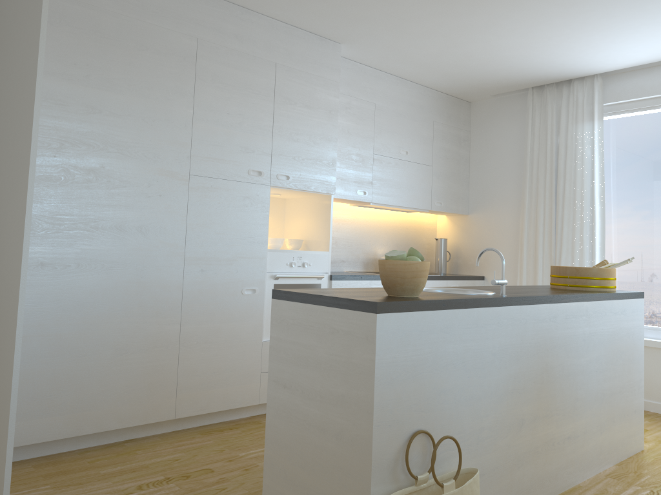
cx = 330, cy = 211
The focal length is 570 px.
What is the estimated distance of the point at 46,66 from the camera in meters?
2.94

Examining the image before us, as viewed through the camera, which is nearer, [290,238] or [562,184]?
[290,238]

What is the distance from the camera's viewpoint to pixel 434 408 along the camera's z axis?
212cm

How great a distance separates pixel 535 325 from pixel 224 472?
1.68 metres

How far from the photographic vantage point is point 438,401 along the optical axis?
84.3 inches

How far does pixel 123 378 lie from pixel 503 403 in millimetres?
2020

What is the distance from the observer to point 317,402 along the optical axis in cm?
211

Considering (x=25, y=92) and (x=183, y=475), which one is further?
(x=183, y=475)

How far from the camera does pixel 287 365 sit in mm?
2263

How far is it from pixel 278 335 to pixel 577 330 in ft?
5.21

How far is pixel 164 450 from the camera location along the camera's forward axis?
3116mm

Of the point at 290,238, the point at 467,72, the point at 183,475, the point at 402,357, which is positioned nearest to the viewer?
the point at 402,357

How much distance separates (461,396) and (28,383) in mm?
2106

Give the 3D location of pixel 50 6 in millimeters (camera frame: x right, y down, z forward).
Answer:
(-1451, -1064, 2956)

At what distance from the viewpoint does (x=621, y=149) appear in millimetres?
4780

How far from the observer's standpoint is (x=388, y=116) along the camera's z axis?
196 inches

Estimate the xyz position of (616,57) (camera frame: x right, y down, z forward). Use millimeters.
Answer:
(2205, -1186, 4400)

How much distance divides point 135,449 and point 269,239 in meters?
1.67

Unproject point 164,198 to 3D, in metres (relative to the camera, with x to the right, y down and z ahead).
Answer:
(-0.97, -0.07, 3.35)

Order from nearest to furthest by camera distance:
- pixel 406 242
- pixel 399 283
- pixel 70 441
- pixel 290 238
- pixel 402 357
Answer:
pixel 402 357
pixel 399 283
pixel 70 441
pixel 290 238
pixel 406 242

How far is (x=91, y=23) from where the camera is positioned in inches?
122

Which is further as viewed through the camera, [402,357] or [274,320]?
[274,320]

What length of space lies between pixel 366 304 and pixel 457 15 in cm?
250
